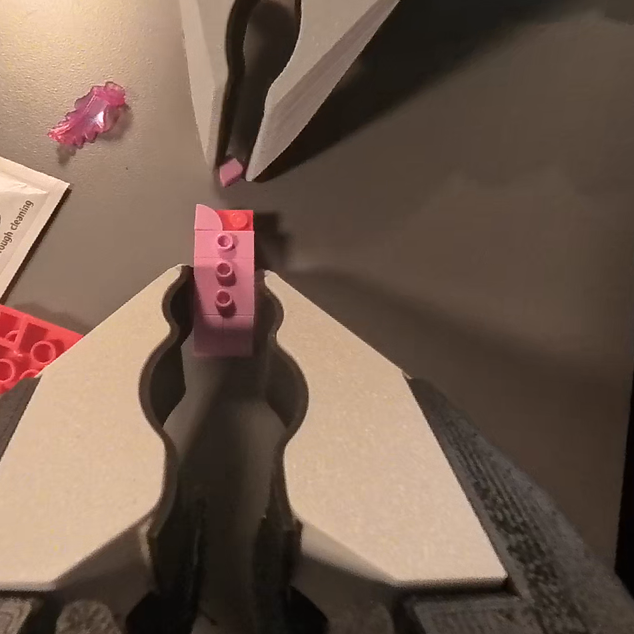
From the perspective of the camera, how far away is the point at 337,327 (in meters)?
0.11

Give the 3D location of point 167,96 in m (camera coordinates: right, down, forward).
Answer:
(-0.050, -0.070, 0.169)

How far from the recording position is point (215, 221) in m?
0.14

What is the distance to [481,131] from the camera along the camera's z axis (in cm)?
18.4

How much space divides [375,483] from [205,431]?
73mm

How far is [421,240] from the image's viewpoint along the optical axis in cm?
16.8

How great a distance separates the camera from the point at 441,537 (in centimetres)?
7.2

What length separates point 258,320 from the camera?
149 mm

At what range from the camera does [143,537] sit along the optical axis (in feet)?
0.21

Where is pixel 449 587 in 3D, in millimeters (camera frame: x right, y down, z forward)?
(15, 32, 66)

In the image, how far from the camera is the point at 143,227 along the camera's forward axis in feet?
0.51

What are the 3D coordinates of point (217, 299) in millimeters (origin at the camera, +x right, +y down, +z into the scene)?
(-27, -4, 136)

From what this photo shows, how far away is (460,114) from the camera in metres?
0.18
